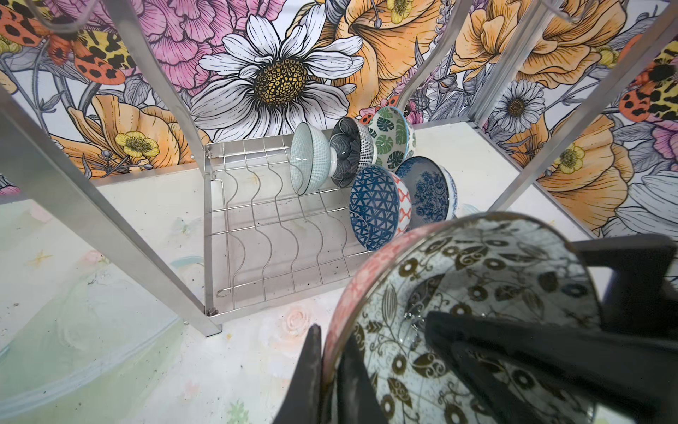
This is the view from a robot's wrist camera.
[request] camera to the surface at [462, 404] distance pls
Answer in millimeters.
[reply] roughly 111 mm
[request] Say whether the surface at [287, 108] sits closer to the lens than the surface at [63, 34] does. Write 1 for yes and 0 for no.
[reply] 0
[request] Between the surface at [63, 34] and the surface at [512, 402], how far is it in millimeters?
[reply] roughly 550 mm
